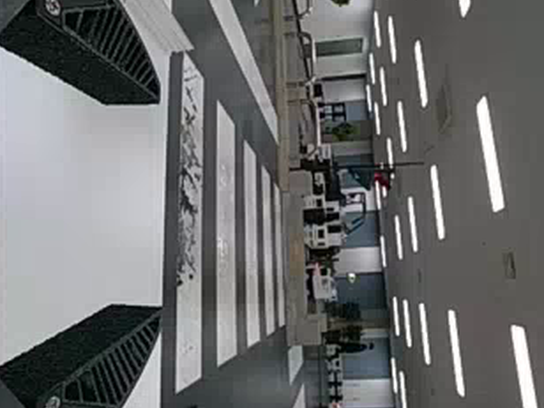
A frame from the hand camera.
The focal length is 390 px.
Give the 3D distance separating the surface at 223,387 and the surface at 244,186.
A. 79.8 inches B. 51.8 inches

A. 79.8 inches

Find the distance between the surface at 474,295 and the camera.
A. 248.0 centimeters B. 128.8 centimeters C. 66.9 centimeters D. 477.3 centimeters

D. 477.3 centimeters

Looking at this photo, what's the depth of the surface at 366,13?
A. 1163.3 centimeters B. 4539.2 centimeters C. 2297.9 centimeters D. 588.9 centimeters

A. 1163.3 centimeters

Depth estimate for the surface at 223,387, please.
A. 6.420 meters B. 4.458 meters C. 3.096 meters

C. 3.096 meters

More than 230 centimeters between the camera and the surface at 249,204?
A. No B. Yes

B. Yes

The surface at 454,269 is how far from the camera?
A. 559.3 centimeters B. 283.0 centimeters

A. 559.3 centimeters

